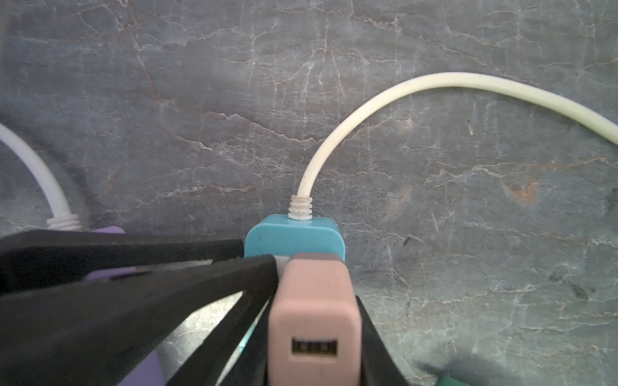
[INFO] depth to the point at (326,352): 6.0 centimeters.
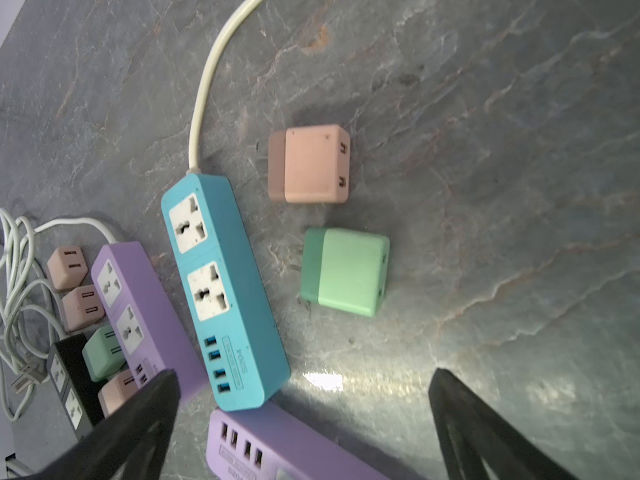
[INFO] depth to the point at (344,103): 16.8 centimeters.
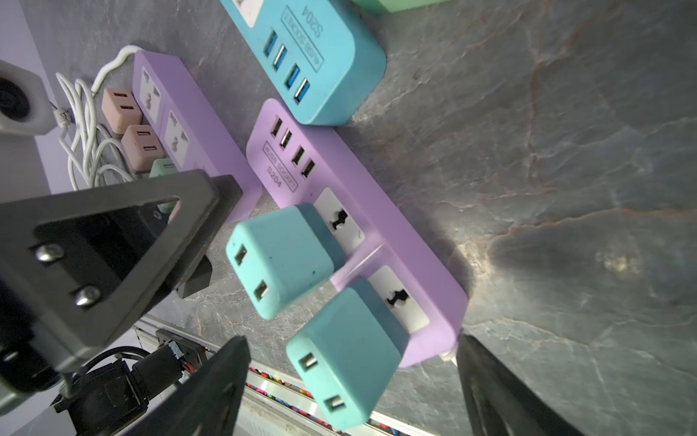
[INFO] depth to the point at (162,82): 20.4 centimeters.
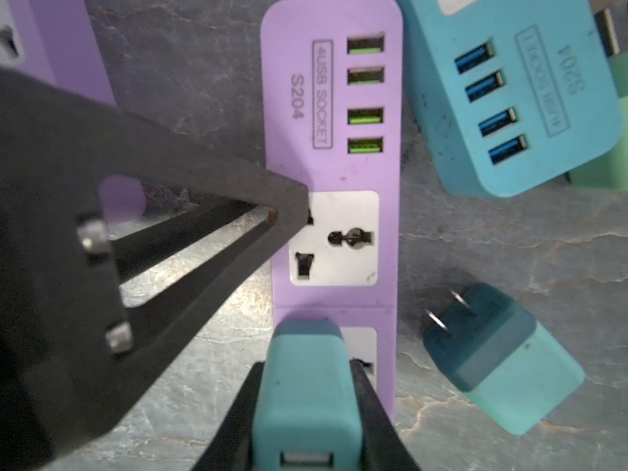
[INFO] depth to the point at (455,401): 14.3 centimeters.
